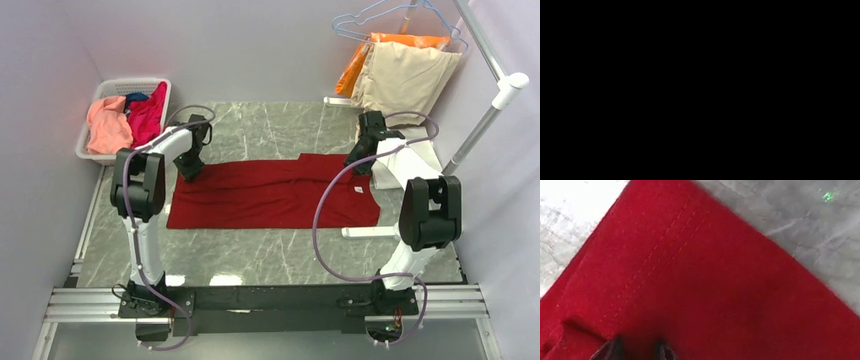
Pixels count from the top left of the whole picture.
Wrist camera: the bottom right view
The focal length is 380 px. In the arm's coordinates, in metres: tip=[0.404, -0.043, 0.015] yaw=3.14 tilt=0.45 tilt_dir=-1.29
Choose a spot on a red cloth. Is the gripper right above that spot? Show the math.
Red cloth: at (732, 292)
Going straight down, the gripper lands at: (639, 344)
Error right in the image: about 0.034 m
Error up in the image: about 0.025 m
Image right, in the arm's axes = (cos(yaw), sin(yaw)) = (cos(3.14), sin(3.14)) = (-1.000, 0.002)
Image up, in the arm's axes = (-sin(yaw), cos(yaw)) = (-0.002, -1.000)
Move = error right * image right + error up * image up = 0.034 * (-1.000, 0.002) + 0.025 * (-0.002, -1.000) = (-0.034, -0.025) m
Goal = tip + move = (0.404, -0.043) + (-0.034, -0.025) = (0.370, -0.068) m
Length of the move = sqrt((-0.034)^2 + (-0.025)^2) = 0.042 m
Lined up (within 0.02 m)? 0.042 >= 0.02, so no
